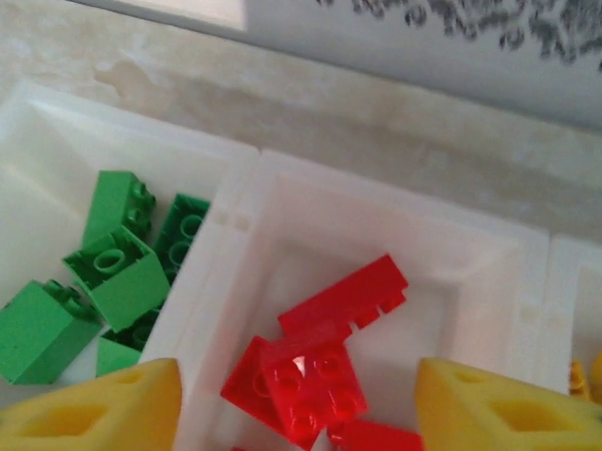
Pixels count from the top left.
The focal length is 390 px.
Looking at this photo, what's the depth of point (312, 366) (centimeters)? ~16.1 cm
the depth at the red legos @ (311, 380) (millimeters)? ~159 mm
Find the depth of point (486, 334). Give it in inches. ~6.2 in
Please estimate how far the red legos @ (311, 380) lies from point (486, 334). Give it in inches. ~2.9 in
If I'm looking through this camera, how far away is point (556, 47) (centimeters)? ~23.6 cm
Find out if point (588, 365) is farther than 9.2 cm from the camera yes
